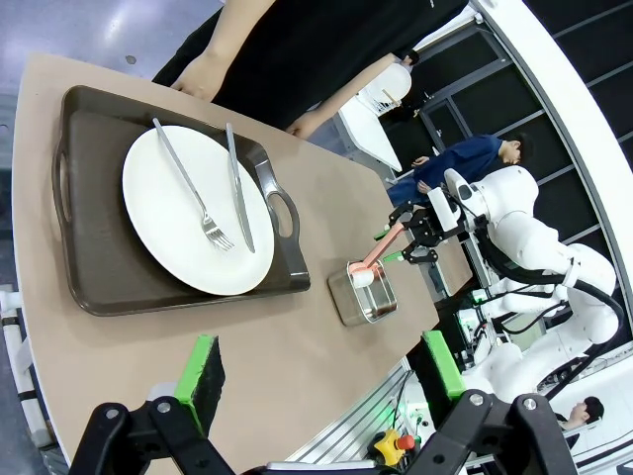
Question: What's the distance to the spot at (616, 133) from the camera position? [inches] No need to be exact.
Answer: roughly 116 in

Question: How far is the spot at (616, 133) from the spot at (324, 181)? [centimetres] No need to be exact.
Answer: roughly 419 cm

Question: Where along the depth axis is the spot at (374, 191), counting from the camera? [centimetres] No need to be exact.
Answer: roughly 118 cm

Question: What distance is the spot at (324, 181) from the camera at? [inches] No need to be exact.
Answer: roughly 35 in

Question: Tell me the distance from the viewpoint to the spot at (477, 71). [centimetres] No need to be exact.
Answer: roughly 392 cm

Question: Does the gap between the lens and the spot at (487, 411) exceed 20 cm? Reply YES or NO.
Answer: NO

